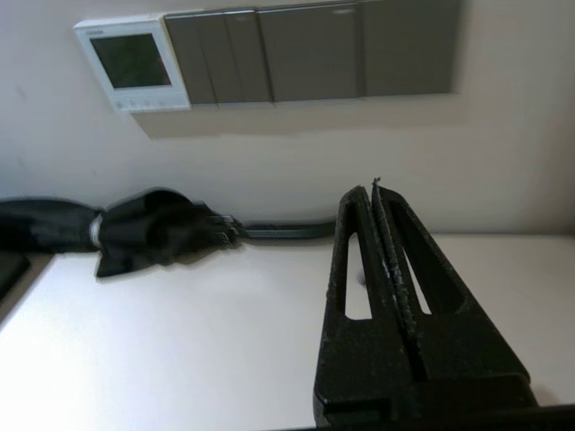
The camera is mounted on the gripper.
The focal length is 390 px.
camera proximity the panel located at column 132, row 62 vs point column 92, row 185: the panel located at column 132, row 62
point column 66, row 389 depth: 385 millimeters
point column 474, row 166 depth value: 371 millimeters
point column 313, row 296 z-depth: 419 millimeters
